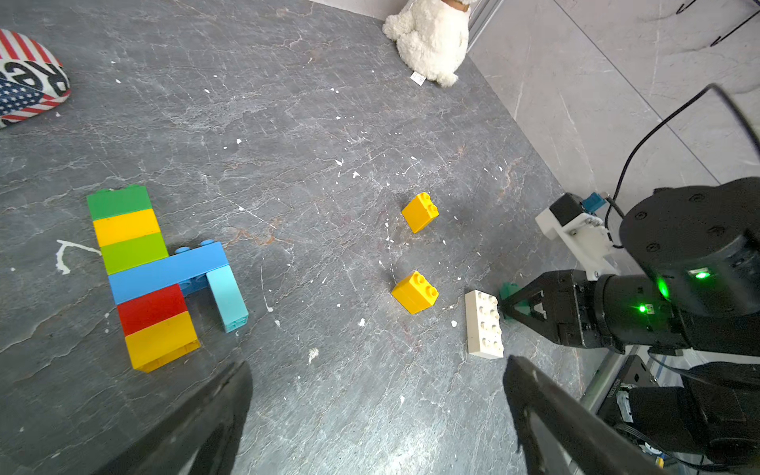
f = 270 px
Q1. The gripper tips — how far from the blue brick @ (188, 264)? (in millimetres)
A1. Approx. 162 mm

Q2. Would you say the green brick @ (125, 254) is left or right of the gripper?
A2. Left

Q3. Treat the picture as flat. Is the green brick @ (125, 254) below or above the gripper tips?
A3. Above

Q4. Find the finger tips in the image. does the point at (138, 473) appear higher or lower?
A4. Lower

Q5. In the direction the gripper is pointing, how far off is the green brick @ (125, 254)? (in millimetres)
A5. Approx. 84 mm

